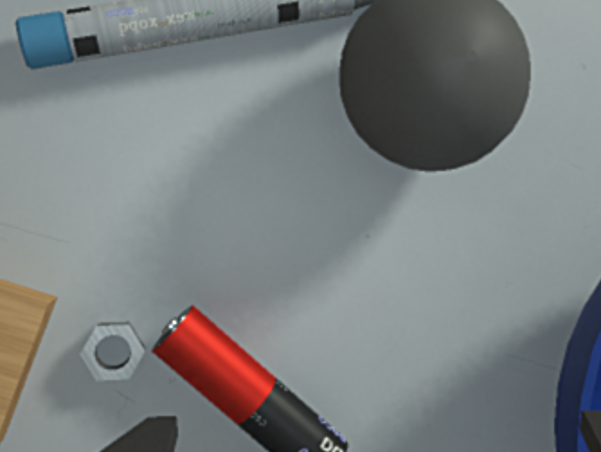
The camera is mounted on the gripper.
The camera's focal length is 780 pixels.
Do we move right or left to line up with the marker?
From what I can see, left.
What's the planar correction from the current tool axis to the ball at 434,74? In metres, please. A rough figure will do.
Slide 0.02 m to the right and 0.04 m up.
fingers to the nut how far
In metres, please. A rough figure will do.
Approximately 0.12 m.
With depth held fixed, what translation aligns the gripper with the spot at 81,60? In metres, please. A rough figure will do.
Move the gripper 0.08 m to the left and 0.04 m up.
Self-check: in my camera frame, up or down to aim at the marker?
Up in the wrist-cam view.
Teleop check — nudging the hand 0.04 m forward, would it still be short of the battery at 251,397?
yes
left or right to line up w/ the battery at 251,397?
Confirmed: left.
